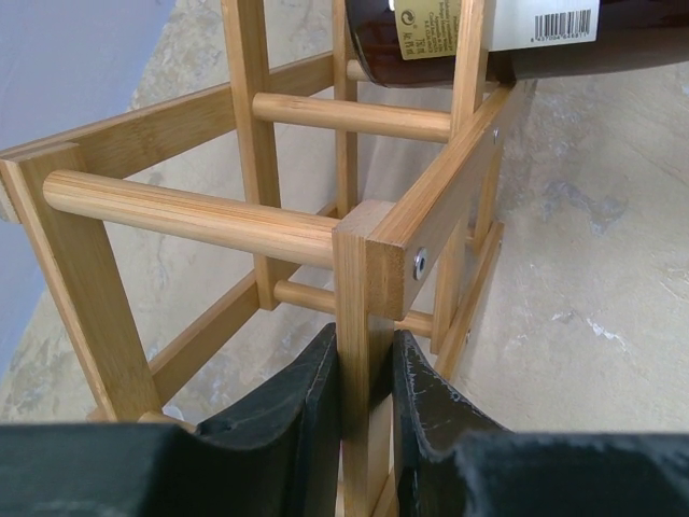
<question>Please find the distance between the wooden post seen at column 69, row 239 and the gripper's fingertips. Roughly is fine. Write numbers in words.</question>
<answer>Ten centimetres</answer>
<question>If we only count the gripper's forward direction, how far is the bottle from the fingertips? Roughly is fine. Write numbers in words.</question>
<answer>Ten centimetres</answer>
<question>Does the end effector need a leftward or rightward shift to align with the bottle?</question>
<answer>Right</answer>
